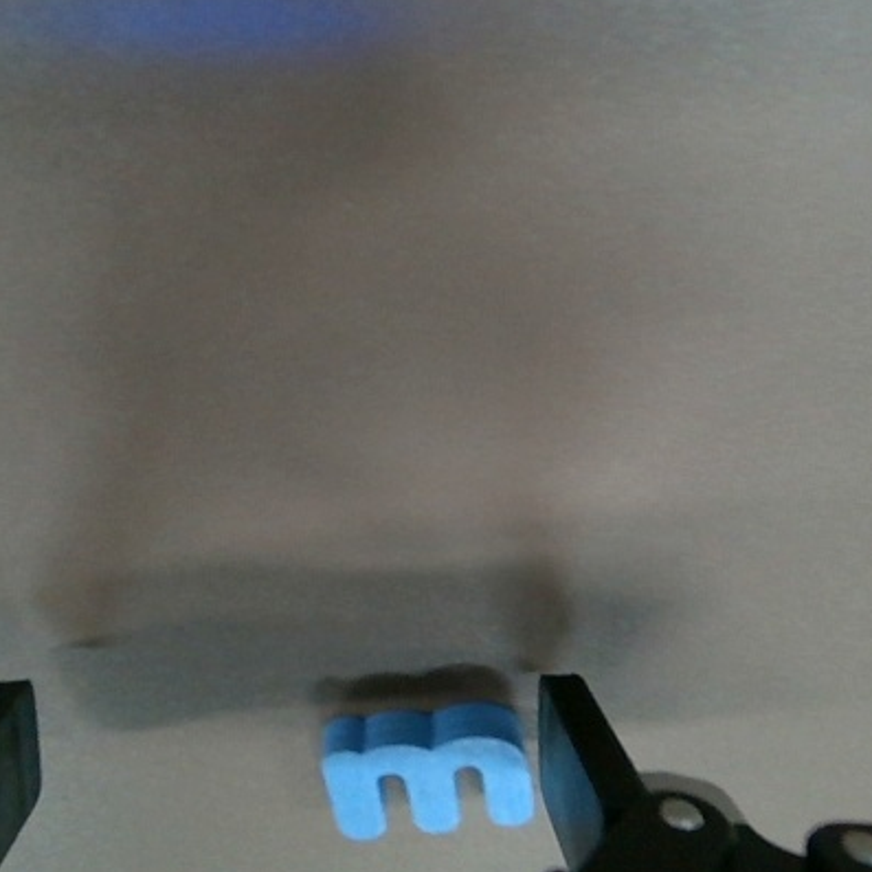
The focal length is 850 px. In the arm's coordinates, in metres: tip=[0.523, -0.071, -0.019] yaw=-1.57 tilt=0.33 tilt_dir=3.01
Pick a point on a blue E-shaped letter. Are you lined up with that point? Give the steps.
Blue E-shaped letter: pixel (429, 774)
Going straight down, the gripper lands at: (292, 688)
Offset right in the image ≈ 0.025 m
Offset up in the image ≈ 0.000 m
Image right, in the arm's axes = (cos(yaw), sin(yaw)) = (cos(-1.57), sin(-1.57)) = (0.001, -1.000)
Image up, in the arm's axes = (-sin(yaw), cos(yaw)) = (1.000, 0.001)
Move = offset right × image right + offset up × image up = 0.025 × (0.001, -1.000) + 0.000 × (1.000, 0.001) = (0.000, -0.025) m
Target = tip + move = (0.523, -0.071) + (0.000, -0.025) = (0.523, -0.096) m
Length of the move = √(0.000² + (-0.025)²) = 0.025 m
Lined up (within 0.02 m)? 0.025 ≥ 0.02, so no
